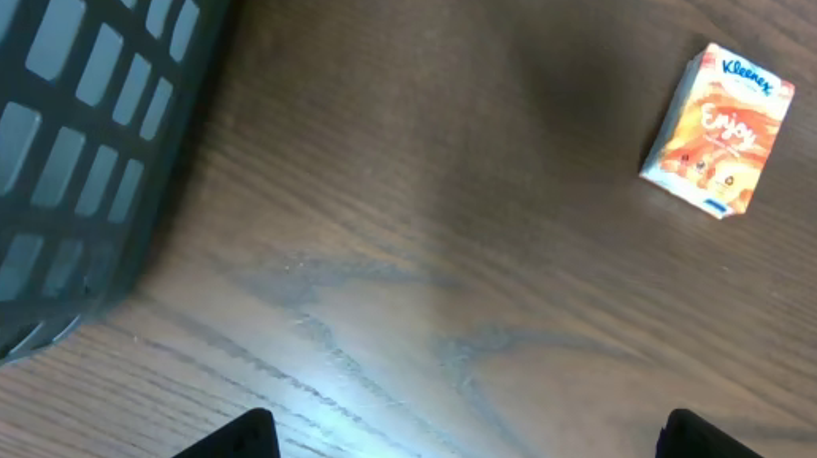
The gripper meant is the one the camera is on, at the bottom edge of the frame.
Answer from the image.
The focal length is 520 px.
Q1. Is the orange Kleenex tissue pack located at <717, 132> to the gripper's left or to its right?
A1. Right

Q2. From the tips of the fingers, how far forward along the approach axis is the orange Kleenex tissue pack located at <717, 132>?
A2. About 18.0 cm

